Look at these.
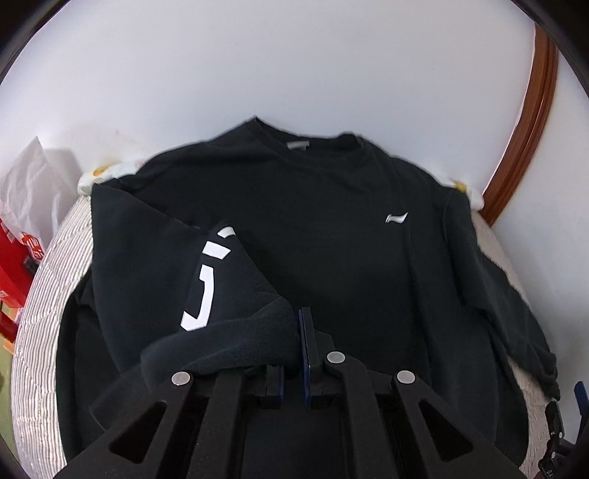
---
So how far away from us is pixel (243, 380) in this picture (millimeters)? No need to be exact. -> Approximately 67 mm.
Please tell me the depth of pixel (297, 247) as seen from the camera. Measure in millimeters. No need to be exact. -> Approximately 263 mm.
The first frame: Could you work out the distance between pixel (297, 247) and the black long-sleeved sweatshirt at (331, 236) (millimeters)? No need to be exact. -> Approximately 49 mm.
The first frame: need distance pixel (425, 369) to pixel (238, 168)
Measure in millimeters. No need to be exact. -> Approximately 341 mm.
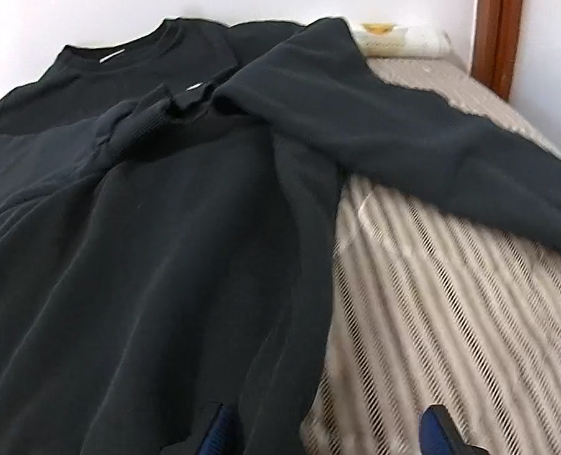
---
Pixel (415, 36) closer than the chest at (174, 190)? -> No.
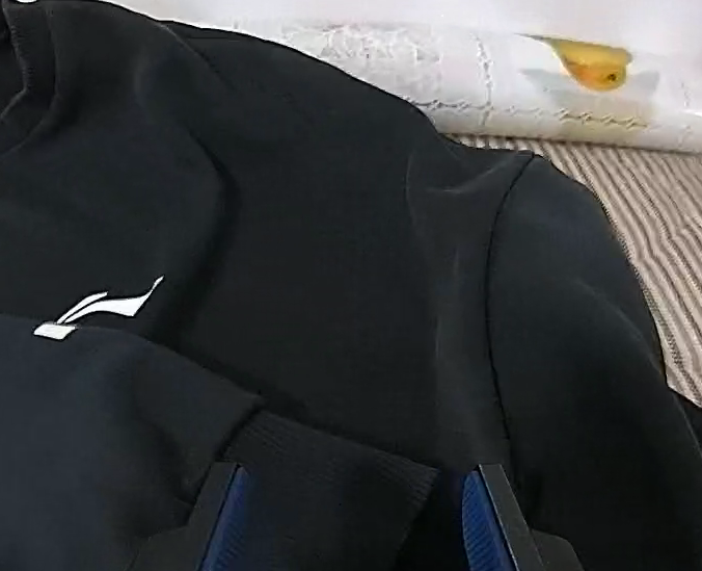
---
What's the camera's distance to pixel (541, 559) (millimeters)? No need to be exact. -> Approximately 88 mm.
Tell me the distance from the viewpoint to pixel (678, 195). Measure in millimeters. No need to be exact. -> Approximately 285 mm.
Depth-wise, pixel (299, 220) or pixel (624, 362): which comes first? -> Pixel (624, 362).
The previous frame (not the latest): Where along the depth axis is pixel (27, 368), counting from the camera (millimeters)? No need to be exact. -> Approximately 149 mm.
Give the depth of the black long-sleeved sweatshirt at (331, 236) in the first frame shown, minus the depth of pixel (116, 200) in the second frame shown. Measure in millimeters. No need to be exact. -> 50 mm.
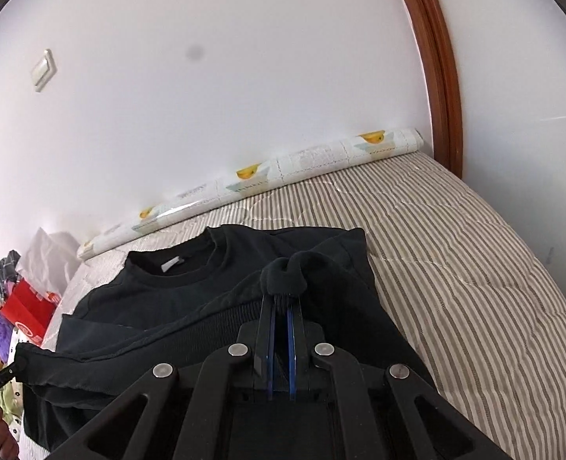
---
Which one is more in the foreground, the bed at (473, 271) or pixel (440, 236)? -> The bed at (473, 271).
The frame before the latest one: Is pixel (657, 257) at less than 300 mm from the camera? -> Yes.
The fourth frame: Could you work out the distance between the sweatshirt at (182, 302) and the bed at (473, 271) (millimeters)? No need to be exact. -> Approximately 347 mm.
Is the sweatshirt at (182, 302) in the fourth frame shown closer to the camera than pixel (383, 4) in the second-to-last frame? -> Yes.
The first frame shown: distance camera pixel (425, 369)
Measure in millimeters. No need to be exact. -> Approximately 171 mm.
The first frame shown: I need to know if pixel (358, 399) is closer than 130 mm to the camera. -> Yes.
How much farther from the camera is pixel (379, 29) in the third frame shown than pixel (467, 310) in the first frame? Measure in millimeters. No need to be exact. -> 92 mm.
